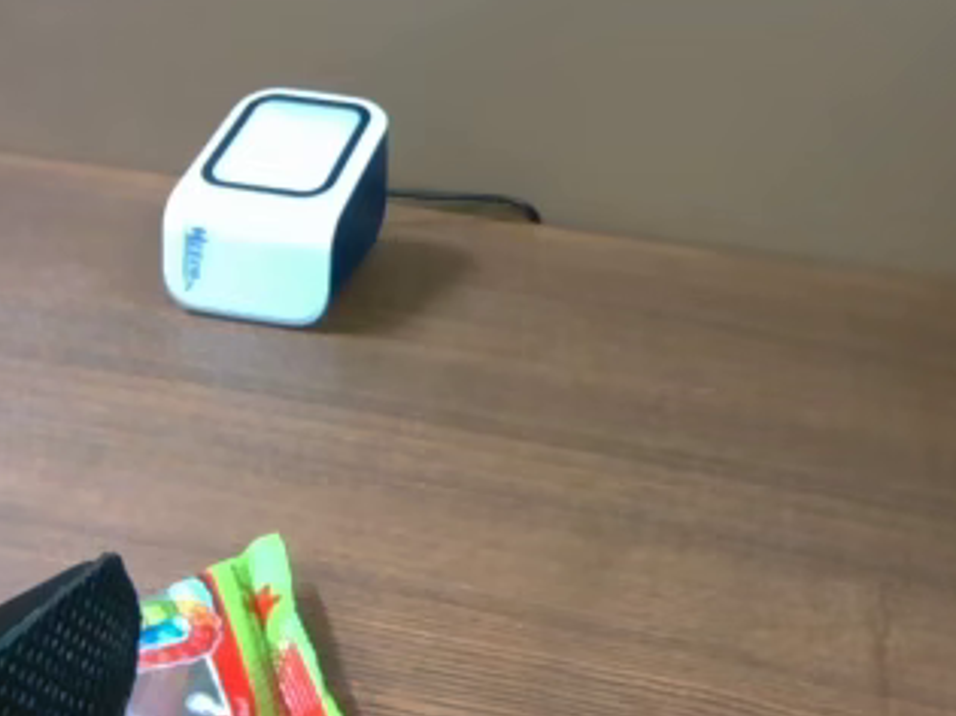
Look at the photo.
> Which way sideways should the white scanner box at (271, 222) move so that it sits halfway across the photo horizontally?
Right
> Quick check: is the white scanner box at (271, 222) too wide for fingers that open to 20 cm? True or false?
False
